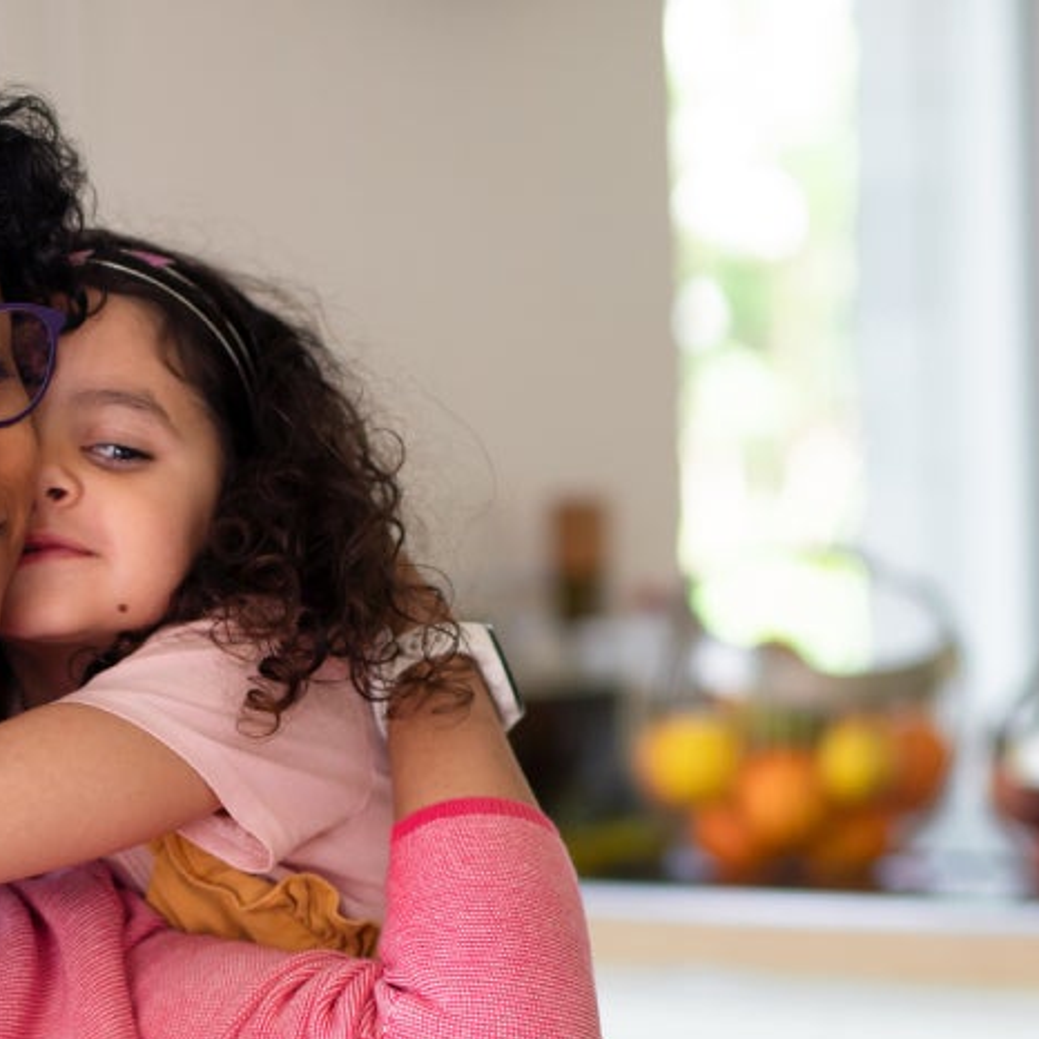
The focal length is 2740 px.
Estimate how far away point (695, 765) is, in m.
2.809
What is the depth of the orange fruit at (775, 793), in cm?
276.0
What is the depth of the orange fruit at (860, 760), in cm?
275.2
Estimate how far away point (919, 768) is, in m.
2.773
